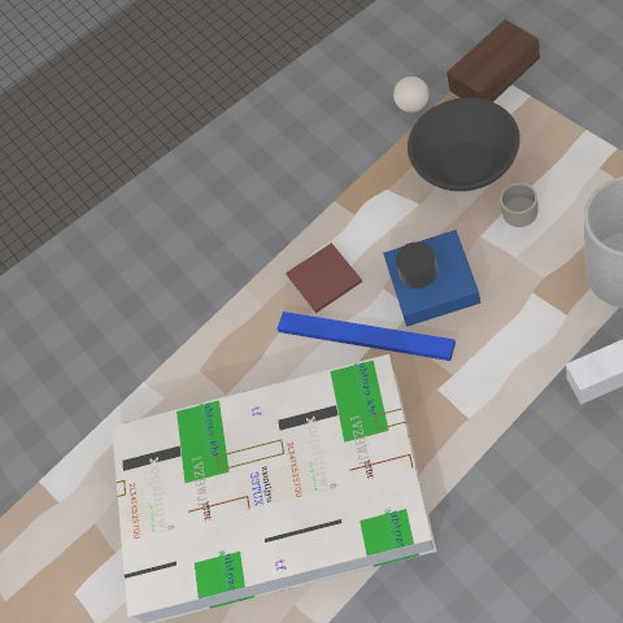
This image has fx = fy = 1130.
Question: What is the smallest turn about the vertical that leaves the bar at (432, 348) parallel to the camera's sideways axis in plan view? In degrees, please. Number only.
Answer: 17

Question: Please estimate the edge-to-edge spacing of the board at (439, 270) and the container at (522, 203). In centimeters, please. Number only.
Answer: 4.2

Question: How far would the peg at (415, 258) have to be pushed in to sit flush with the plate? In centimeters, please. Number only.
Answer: 2.0

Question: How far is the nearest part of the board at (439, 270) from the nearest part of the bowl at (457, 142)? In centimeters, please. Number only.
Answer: 3.3

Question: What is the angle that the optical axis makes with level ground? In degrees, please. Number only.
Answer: 58

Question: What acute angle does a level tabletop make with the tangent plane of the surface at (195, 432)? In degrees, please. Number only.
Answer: 0

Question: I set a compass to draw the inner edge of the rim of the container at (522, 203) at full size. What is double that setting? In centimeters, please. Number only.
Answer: 2.6

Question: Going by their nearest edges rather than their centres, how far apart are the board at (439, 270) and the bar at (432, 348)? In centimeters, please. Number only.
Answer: 0.7

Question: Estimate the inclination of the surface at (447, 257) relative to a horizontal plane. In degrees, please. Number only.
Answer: 0

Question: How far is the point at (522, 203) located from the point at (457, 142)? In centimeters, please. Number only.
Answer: 8.7

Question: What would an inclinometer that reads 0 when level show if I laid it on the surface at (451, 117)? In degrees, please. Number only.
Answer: 54

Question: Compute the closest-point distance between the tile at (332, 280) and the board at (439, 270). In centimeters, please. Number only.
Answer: 2.3

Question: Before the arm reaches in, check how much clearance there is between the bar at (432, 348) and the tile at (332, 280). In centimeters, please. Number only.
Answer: 0.6

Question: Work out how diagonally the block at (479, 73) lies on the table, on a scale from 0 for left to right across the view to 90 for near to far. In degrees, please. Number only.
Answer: 43

